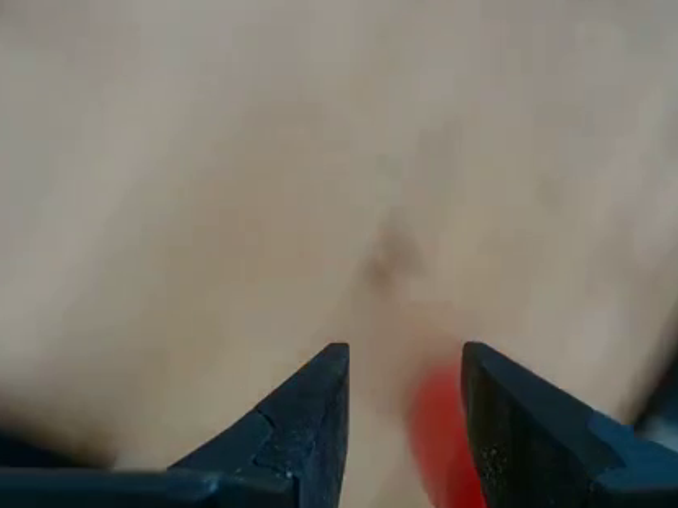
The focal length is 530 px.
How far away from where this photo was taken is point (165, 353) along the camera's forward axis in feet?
1.030

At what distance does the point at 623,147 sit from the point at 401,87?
6.53 inches

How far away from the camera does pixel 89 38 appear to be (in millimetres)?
287

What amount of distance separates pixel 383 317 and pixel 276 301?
69 mm

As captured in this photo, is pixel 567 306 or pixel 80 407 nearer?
pixel 80 407

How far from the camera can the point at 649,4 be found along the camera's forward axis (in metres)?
0.352

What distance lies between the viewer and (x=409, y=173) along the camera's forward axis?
0.332 metres

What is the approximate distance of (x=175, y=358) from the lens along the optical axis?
0.315m

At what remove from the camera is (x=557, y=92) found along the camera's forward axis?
34.6 centimetres

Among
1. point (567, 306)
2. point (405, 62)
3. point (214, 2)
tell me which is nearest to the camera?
point (214, 2)

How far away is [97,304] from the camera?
0.303m

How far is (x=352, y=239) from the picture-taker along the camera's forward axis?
12.96 inches

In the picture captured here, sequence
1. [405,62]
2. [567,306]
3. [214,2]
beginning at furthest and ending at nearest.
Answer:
[567,306] > [405,62] > [214,2]

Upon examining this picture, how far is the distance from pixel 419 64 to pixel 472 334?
0.178 m

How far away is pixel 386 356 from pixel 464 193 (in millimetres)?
118

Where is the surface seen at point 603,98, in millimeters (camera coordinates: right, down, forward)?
(179, -105, 354)

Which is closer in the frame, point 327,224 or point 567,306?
point 327,224

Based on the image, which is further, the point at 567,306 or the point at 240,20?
the point at 567,306

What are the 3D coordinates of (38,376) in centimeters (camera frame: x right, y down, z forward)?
(-17.0, 7.0, 30.1)

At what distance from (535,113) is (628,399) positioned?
0.227 meters

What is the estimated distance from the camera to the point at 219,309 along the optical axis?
0.318 metres

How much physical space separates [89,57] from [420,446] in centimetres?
29.2

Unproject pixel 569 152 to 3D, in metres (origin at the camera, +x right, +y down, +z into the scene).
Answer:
(0.155, -0.068, 0.353)
